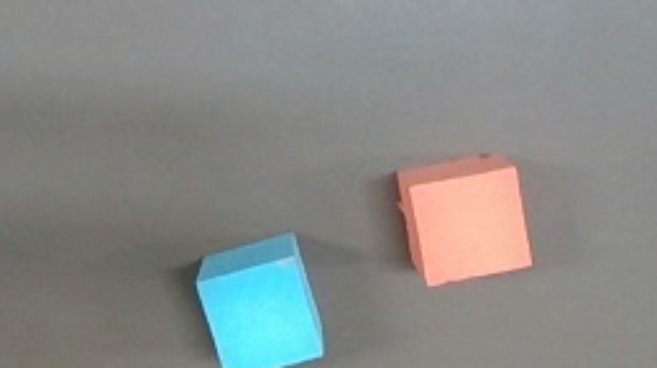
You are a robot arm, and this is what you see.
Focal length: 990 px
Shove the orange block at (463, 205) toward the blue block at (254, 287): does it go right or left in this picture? Left
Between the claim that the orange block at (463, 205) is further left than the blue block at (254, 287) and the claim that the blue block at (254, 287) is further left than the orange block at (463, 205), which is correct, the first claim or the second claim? The second claim
